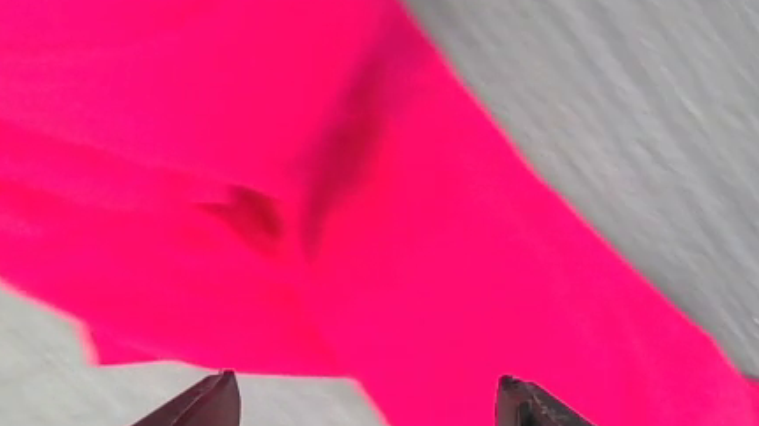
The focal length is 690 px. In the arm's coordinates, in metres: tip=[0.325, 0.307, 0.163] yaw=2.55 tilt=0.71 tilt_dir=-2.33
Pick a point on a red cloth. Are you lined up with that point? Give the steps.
Red cloth: pixel (173, 108)
Where the gripper would land if it went straight down: (332, 306)
Offset right in the image ≈ -0.047 m
Offset up in the image ≈ 0.067 m
Image right, in the arm's axes = (cos(yaw), sin(yaw)) = (cos(2.55), sin(2.55)) = (-0.830, 0.558)
Image up, in the arm's axes = (-sin(yaw), cos(yaw)) = (-0.558, -0.830)
Move = offset right × image right + offset up × image up = -0.047 × (-0.830, 0.558) + 0.067 × (-0.558, -0.830) = (0.002, -0.082) m
Goal = tip + move = (0.325, 0.307) + (0.002, -0.082) = (0.327, 0.225) m
Distance to move = √(0.002² + (-0.082)²) = 0.082 m
Lined up (within 0.02 m)? 0.082 ≥ 0.02, so no
